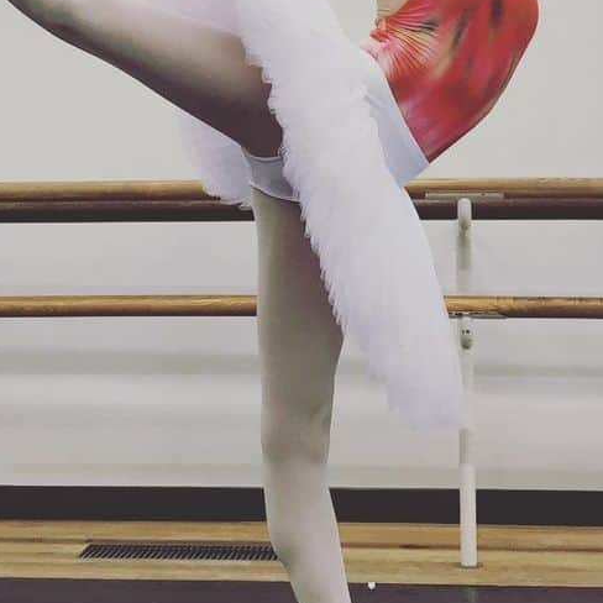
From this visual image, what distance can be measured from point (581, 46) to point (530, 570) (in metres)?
1.45

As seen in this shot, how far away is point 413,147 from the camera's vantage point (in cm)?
133

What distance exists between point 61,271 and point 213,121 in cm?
201

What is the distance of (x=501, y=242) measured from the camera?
3.19 m

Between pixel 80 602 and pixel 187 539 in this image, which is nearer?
pixel 80 602

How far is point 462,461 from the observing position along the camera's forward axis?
8.84 ft

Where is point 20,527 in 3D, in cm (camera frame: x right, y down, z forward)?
(-77, 61, 308)

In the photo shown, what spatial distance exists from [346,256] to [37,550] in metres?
1.89

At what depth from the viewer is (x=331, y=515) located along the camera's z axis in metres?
1.46

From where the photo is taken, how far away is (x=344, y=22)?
323 cm

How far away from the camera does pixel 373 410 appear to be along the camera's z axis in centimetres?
319

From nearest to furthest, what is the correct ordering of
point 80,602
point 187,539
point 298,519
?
point 298,519 < point 80,602 < point 187,539

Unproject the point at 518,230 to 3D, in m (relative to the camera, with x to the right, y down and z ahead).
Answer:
(0.60, -0.20, 3.19)

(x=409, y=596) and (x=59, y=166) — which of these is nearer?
(x=409, y=596)

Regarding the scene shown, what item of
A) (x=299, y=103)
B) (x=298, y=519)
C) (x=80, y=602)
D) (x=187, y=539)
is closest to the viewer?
(x=299, y=103)

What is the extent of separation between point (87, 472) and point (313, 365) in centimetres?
194

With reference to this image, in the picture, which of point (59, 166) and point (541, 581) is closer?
point (541, 581)

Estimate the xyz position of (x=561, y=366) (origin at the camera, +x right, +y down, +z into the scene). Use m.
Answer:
(0.71, 0.17, 3.21)

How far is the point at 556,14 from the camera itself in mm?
3198

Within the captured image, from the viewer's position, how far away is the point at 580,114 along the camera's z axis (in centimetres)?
320

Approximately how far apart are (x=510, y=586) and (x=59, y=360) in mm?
1388

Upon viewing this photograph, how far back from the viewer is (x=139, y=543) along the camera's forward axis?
9.46 feet

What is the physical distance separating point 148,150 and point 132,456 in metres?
0.87
